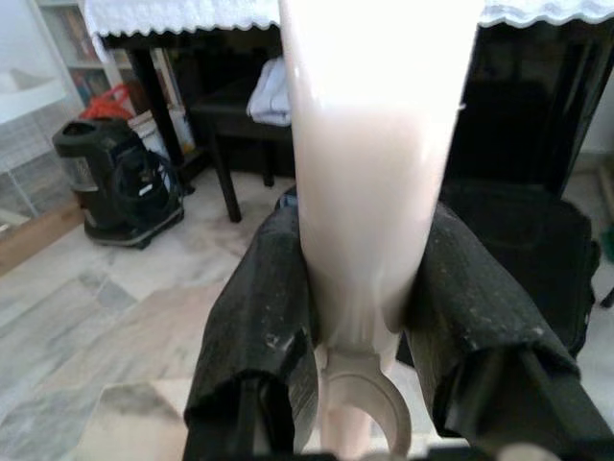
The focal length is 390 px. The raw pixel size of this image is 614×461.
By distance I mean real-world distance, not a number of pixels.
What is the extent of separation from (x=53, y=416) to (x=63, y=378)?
0.090m

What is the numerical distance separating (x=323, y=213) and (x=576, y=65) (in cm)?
105.9

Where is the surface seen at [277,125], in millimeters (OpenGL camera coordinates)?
(-81, 261, -1011)

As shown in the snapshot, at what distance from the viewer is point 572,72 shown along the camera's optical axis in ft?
2.879

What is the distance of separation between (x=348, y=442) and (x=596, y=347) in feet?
3.407

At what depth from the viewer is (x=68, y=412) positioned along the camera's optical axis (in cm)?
89.0

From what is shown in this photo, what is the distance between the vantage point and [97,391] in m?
0.921

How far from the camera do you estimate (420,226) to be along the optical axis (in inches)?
2.41

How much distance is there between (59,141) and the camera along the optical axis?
118.3 centimetres

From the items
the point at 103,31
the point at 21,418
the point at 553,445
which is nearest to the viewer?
the point at 553,445

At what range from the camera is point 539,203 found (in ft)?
3.083

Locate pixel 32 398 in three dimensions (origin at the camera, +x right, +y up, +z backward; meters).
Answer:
(-0.657, -0.408, -0.924)

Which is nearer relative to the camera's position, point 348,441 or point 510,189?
point 348,441

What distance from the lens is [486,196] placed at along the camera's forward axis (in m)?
0.980

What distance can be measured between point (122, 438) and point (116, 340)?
0.877 ft

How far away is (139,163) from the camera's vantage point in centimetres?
119.8

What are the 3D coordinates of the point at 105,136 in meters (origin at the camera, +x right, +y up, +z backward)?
(-0.609, 0.265, -1.158)

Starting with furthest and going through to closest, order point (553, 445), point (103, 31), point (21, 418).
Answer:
point (103, 31) → point (21, 418) → point (553, 445)

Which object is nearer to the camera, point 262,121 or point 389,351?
point 389,351

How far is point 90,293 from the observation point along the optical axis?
1178mm

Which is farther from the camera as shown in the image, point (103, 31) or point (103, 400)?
point (103, 31)

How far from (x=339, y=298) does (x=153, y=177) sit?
1.287 m
